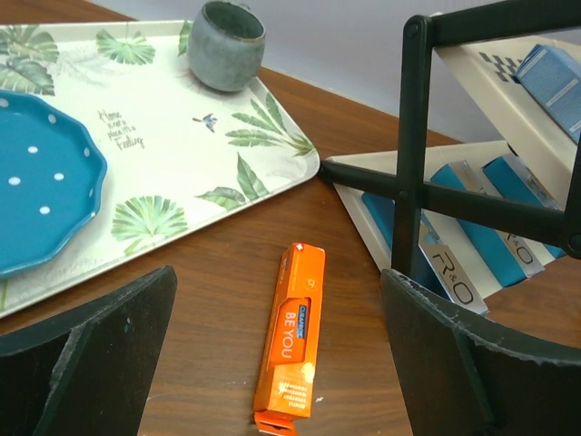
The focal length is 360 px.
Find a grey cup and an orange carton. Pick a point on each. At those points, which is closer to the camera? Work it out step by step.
Grey cup: at (226, 46), depth: about 41.4 cm
Orange carton: at (294, 340), depth: about 32.0 cm
Compare the depths: 32.0 < 41.4
Closer to the camera: orange carton
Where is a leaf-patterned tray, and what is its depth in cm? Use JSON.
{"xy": [182, 137], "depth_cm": 41.3}
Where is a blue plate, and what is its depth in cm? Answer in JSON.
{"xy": [37, 183], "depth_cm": 30.7}
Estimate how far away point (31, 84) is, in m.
0.37
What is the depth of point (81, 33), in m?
0.43
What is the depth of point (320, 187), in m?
0.47
